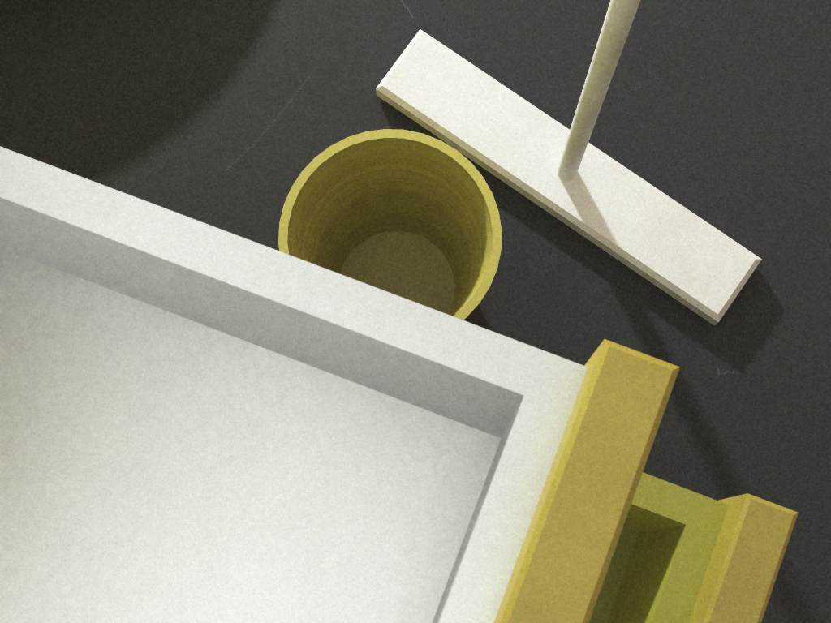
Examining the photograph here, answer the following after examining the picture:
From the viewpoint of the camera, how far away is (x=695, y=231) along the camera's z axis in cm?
56.4

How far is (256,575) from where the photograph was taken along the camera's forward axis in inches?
12.30

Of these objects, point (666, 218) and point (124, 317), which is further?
point (666, 218)

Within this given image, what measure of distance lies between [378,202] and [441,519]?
0.799ft

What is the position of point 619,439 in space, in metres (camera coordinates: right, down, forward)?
(0.030, 0.019, 0.218)

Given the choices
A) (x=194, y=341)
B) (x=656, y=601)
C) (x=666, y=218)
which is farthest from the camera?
(x=666, y=218)

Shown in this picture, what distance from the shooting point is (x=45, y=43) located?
0.59 m

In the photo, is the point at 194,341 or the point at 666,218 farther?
the point at 666,218

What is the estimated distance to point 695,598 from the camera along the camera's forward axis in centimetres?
34.6

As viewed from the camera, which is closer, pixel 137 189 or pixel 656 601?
pixel 656 601

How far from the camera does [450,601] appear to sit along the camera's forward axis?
9.16 inches

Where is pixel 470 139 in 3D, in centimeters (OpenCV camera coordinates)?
(2.1, -6.7, 57.1)

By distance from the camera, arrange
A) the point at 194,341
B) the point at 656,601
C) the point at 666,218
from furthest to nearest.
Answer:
the point at 666,218 → the point at 656,601 → the point at 194,341

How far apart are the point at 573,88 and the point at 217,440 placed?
0.31 m

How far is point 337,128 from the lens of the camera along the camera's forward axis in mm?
585

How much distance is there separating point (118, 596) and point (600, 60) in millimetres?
217

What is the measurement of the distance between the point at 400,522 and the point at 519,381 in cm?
8.5

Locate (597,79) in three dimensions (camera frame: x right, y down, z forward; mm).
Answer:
(56, -71, 450)

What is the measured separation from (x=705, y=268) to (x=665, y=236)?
1.9 cm

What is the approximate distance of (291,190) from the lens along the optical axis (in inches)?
19.06

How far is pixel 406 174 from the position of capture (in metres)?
0.52

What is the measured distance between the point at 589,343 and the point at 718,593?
0.809 ft

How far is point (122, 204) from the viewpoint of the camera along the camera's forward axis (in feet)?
0.80
